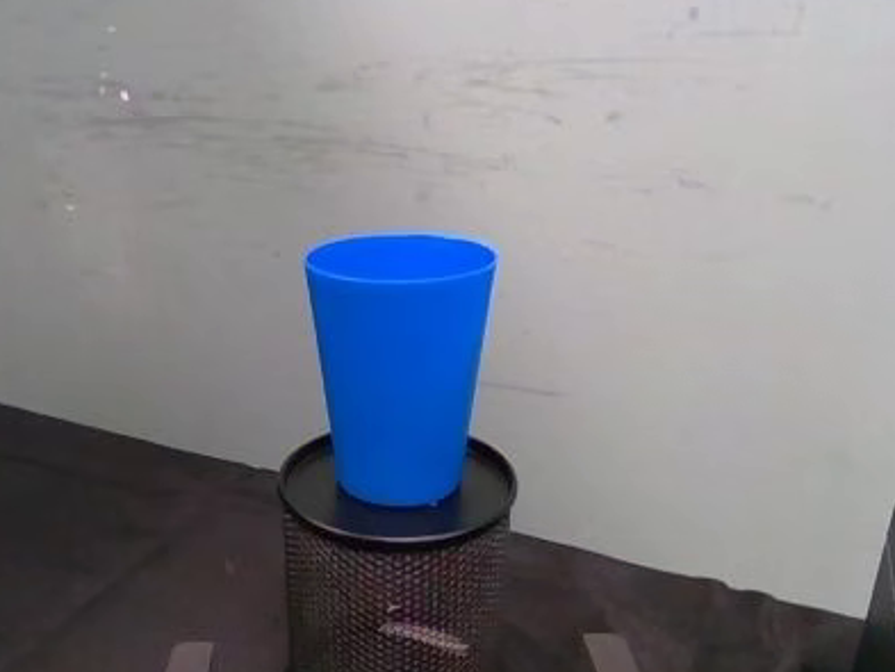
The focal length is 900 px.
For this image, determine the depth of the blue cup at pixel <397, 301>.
26.5 centimeters
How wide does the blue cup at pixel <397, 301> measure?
5.0 centimeters
